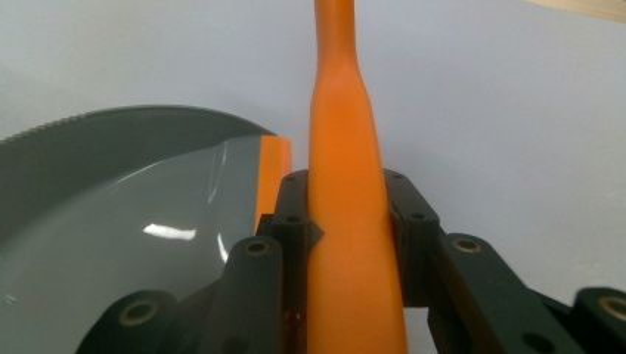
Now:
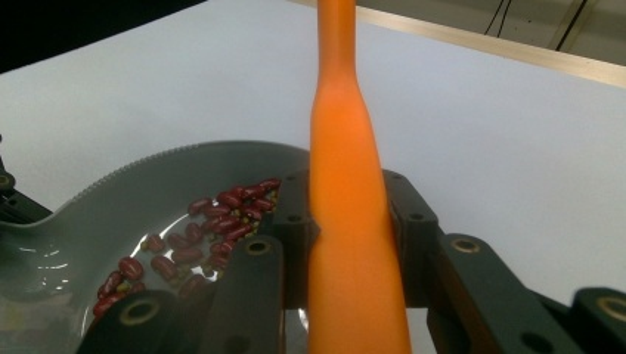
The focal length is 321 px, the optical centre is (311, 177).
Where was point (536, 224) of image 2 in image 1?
[446, 141]
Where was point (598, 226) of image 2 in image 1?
[502, 137]
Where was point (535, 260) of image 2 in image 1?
[442, 174]
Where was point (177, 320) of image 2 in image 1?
on the gripper
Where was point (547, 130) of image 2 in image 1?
[464, 49]
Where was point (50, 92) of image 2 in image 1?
out of view
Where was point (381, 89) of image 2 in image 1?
[301, 18]
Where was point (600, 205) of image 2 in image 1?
[505, 118]
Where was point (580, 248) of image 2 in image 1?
[484, 159]
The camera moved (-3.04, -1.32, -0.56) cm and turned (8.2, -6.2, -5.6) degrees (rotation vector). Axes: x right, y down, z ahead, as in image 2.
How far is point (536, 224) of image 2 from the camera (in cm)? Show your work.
Match in image 1: (446, 141)
Lens distortion: small
Without the rotation = (446, 141) rotated by (-8.2, 6.2, 5.6) degrees = (489, 202)
Parallax in x = 489 - 536 = -47 px
Pixels from centre = 489 - 311 = 178 px
Depth = (focal length × move right - pixels from centre × move ahead) / parallax = (321 × (-3.04) - 178 × (-0.56)) / (-47) = (-975.84 - (-99.68)) / (-47) = -876.16 / (-47) = 18.6 cm
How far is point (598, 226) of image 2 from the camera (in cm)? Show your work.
Match in image 1: (502, 137)
Lens distortion: small
Without the rotation = (502, 137) rotated by (-8.2, 6.2, 5.6) degrees = (553, 204)
Parallax in x = 553 - 598 = -45 px
Pixels from centre = 553 - 311 = 242 px
Depth = (focal length × move right - pixels from centre × move ahead) / parallax = (321 × (-3.04) - 242 × (-0.56)) / (-45) = (-975.84 - (-135.52)) / (-45) = -840.32 / (-45) = 18.7 cm
